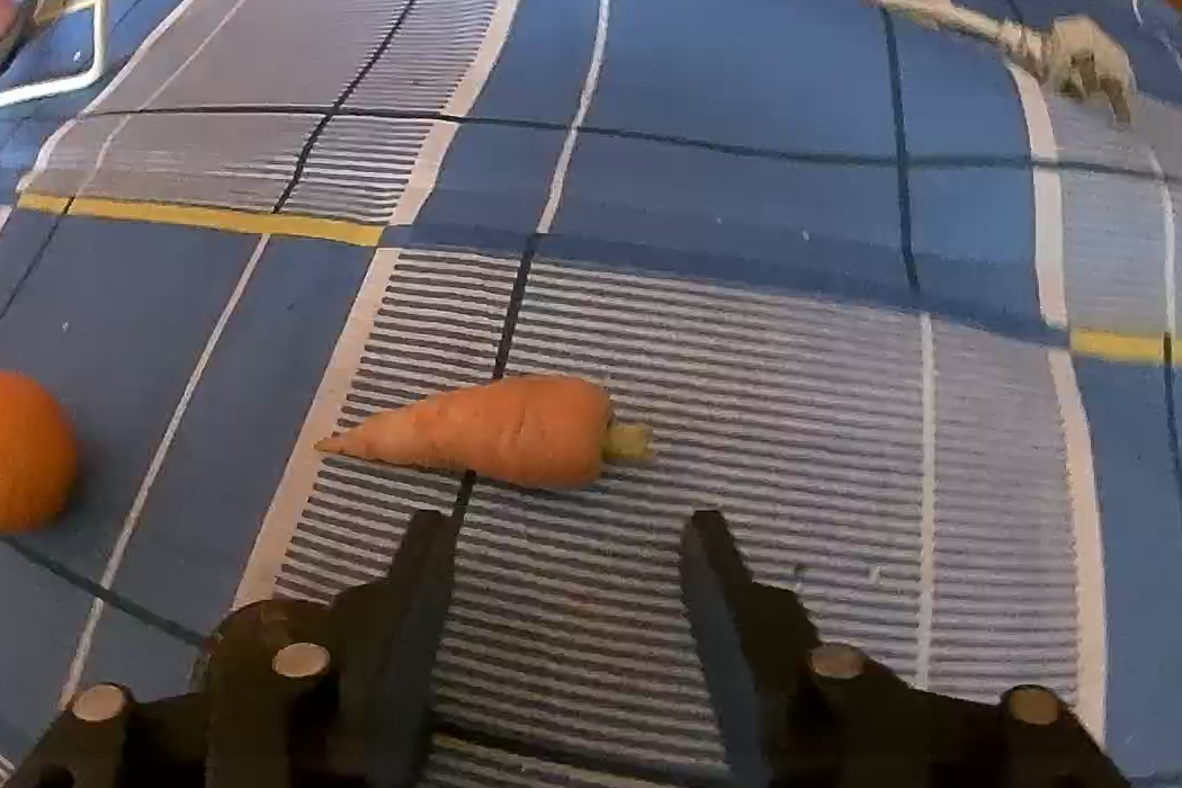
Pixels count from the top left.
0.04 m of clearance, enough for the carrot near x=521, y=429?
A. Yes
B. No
A.
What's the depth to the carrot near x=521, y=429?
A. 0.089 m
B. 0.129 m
B.
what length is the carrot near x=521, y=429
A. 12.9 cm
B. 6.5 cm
B.
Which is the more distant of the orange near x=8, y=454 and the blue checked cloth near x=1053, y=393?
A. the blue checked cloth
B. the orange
A.
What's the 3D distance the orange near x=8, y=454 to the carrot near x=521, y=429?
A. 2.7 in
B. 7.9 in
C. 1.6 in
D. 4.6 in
D.
